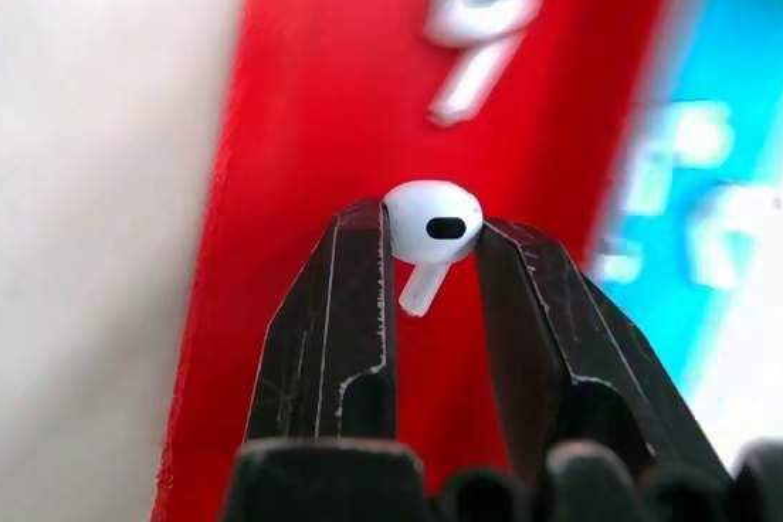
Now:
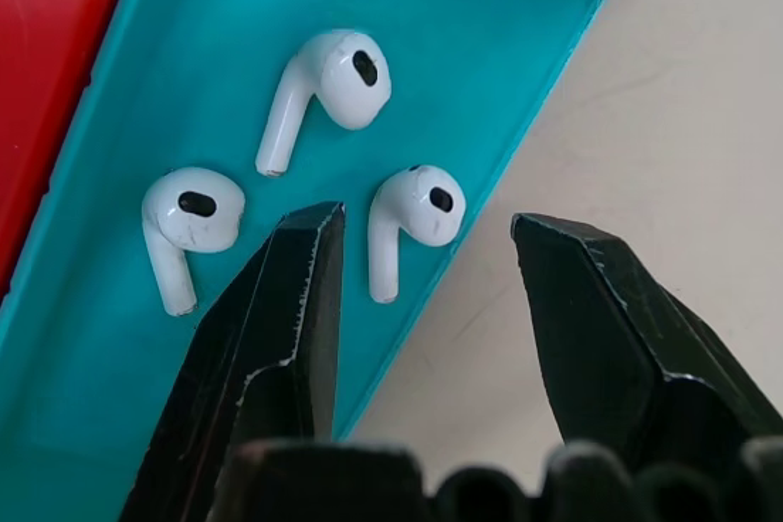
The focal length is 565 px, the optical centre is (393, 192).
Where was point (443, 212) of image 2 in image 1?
moved
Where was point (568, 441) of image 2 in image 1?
on the gripper
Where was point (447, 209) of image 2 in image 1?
moved
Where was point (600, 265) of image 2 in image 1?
on the gripper
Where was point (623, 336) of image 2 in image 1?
on the gripper
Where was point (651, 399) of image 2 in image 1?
on the gripper
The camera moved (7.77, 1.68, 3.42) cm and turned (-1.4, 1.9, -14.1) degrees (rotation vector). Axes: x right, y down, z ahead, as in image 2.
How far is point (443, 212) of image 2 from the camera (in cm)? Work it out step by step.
In image 1: it moved, so can't triangulate
Estimated depth ~ 11.2 cm
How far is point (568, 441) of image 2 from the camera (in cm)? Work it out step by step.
In image 1: it moves with the camera, so can't triangulate
Estimated depth ~ 8.2 cm
